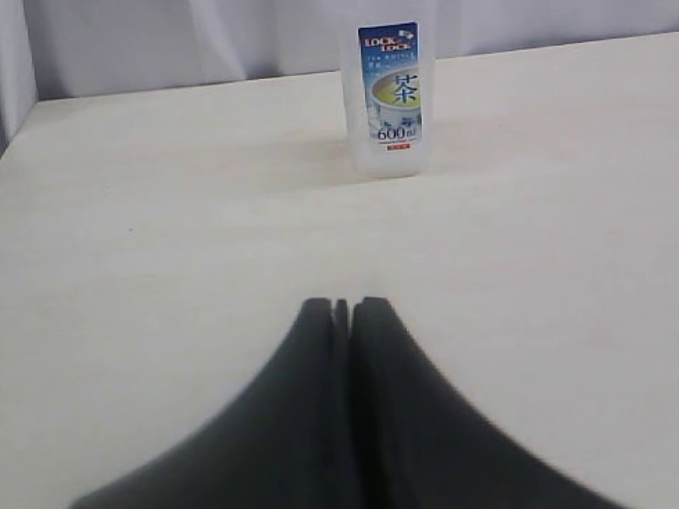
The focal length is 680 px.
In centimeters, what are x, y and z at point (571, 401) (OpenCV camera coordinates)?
(11.0, 6.9, 32.8)

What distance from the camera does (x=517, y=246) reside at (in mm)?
422

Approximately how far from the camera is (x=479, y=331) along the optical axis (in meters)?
0.369

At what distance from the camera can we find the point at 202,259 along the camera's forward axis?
441 mm

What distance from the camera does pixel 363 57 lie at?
439 millimetres

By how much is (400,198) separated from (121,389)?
0.221 m

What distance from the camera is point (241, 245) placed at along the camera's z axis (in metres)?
0.449

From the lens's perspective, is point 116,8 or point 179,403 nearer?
point 179,403

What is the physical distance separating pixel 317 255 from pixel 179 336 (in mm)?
99

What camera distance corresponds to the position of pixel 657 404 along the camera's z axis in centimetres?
32.3

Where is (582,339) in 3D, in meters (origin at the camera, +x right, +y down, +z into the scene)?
(0.127, 0.044, 0.358)

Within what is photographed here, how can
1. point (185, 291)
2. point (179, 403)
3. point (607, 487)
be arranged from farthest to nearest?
point (185, 291) → point (179, 403) → point (607, 487)

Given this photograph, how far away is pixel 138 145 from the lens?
22.45 inches

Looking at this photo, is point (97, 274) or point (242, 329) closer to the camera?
point (242, 329)

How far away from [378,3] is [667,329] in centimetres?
25.2

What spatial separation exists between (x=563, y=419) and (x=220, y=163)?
12.87 inches

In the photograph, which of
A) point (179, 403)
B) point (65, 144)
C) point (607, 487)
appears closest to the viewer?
point (607, 487)

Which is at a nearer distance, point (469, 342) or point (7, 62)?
point (469, 342)

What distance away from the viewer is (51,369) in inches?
14.84

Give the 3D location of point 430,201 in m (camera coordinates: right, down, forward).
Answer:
(0.064, -0.037, 0.470)

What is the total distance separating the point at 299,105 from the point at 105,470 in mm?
372

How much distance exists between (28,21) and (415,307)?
46.3 cm

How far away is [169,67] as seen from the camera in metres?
0.644
